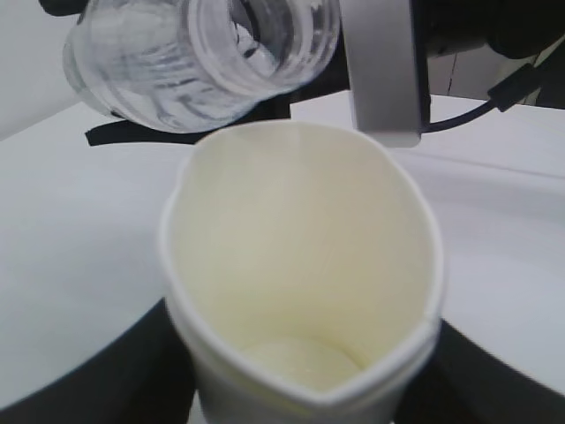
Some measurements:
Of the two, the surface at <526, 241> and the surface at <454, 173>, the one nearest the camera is the surface at <526, 241>.
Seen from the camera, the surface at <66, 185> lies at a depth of 14.8 inches.
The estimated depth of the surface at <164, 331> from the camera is 3.6 inches.
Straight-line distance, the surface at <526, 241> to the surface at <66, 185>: 14.4 inches.
